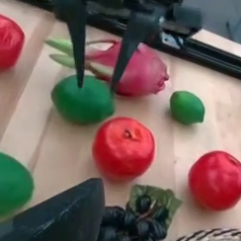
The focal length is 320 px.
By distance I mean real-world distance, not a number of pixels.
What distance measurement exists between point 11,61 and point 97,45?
7.37 inches

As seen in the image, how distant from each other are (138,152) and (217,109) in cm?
28.1

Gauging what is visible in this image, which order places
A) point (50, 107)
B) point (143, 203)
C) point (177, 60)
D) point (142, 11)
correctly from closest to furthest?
1. point (142, 11)
2. point (143, 203)
3. point (50, 107)
4. point (177, 60)

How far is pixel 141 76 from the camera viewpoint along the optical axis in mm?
500

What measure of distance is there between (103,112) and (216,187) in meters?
0.18

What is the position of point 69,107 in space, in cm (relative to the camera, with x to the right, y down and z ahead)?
(-6.5, -1.7, 45.3)

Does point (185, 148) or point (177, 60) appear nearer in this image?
point (185, 148)

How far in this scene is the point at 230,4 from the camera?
132.75 inches

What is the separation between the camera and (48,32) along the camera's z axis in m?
0.61

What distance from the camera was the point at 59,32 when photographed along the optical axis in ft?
2.04

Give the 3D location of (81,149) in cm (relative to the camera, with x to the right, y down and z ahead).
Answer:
(-5.0, 4.0, 45.0)

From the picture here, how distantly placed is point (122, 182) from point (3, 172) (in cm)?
15.1

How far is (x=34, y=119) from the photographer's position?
18.22 inches

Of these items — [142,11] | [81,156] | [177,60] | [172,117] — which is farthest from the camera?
[177,60]

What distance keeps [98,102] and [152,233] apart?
19.1 cm

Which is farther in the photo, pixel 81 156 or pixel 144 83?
pixel 144 83

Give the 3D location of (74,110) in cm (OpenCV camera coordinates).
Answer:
(-5.9, -1.4, 45.2)

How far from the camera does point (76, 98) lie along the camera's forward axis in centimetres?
44.7

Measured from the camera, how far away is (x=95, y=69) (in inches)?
19.51

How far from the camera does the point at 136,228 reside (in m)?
0.34

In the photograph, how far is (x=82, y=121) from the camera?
46.2cm

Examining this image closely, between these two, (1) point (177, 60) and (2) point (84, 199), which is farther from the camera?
(1) point (177, 60)

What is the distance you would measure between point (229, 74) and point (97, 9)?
0.47m
